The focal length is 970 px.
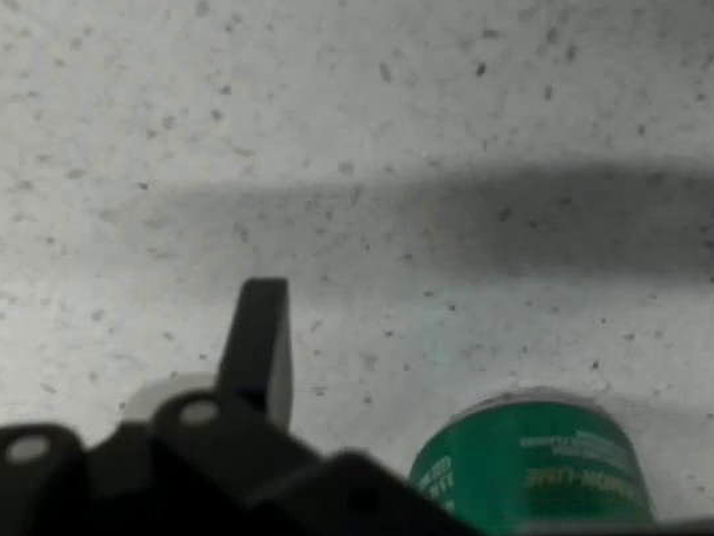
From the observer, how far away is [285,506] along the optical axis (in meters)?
0.091

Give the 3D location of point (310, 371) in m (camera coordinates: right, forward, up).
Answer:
(-0.011, 0.227, -0.024)

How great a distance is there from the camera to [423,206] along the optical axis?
199 millimetres

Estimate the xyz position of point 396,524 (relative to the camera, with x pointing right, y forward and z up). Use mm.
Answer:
(4, 88, -23)

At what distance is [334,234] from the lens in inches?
7.96

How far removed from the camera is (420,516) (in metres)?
0.089

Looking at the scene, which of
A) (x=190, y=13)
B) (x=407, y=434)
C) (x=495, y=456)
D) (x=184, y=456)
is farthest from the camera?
(x=407, y=434)

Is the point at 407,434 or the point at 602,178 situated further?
the point at 407,434

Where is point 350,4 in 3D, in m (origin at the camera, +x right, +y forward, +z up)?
(-0.001, 0.169, 0.047)

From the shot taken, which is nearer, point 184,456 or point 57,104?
point 184,456

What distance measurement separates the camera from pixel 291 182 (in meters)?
0.193

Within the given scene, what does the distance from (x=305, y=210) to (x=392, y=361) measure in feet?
0.156

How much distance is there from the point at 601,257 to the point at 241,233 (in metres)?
0.077

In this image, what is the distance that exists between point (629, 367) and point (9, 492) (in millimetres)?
164

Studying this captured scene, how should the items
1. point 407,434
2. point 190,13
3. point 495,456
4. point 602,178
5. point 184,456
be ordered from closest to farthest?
point 184,456 → point 190,13 → point 602,178 → point 495,456 → point 407,434

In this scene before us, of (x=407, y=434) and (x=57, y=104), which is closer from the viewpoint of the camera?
(x=57, y=104)

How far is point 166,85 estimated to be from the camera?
178mm

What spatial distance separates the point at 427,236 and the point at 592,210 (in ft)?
0.114

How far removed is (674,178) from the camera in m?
0.196

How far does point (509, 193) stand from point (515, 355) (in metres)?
0.047

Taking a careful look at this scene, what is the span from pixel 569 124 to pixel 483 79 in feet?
0.067

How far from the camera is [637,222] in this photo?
20.3 cm

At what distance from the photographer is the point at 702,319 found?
8.72 inches
